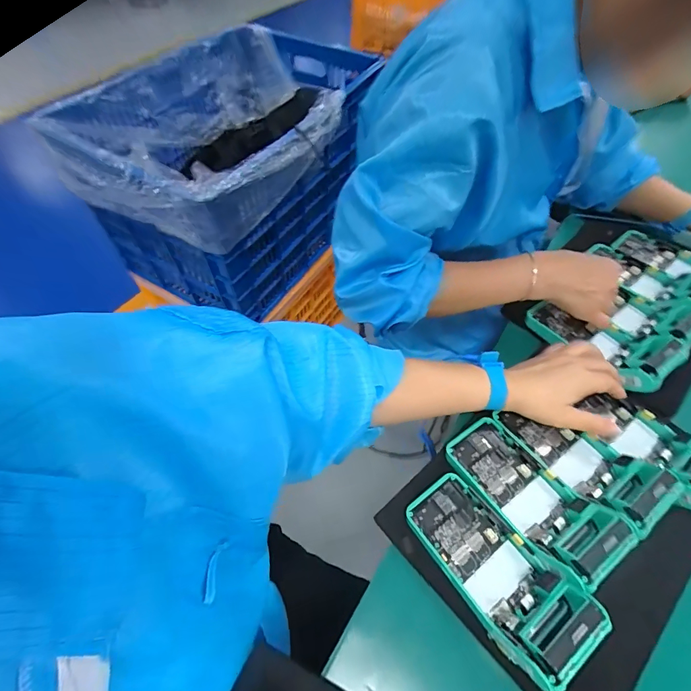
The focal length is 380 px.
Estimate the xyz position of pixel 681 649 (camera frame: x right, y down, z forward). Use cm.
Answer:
(30.4, 27.5, 34.3)

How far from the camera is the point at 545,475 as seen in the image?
0.41 m

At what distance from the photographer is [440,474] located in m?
0.42

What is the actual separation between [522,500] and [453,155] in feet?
1.21

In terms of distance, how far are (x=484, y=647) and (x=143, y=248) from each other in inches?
36.10

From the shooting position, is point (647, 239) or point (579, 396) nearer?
point (579, 396)

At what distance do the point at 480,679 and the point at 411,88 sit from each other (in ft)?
1.85

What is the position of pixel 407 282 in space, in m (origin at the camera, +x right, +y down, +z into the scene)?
(0.075, -0.076, 0.460)

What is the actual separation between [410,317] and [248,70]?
0.85m

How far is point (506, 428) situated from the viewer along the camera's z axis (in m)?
0.45

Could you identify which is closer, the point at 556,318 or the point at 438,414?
the point at 438,414

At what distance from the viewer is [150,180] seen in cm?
58.6

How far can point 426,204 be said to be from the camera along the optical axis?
1.385 ft

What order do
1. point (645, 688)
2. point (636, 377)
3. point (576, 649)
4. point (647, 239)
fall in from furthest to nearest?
1. point (647, 239)
2. point (636, 377)
3. point (645, 688)
4. point (576, 649)

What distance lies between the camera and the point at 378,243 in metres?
0.44

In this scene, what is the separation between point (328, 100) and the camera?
2.392ft

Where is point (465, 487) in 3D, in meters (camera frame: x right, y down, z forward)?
(0.129, 0.153, 0.408)

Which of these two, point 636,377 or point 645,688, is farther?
point 636,377

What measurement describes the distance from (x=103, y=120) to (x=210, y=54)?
0.936ft

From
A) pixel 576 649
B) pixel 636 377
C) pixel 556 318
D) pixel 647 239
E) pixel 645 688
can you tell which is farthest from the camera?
pixel 647 239

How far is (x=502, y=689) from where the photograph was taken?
33.6 centimetres

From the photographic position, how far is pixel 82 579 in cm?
15.0

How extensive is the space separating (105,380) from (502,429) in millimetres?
409
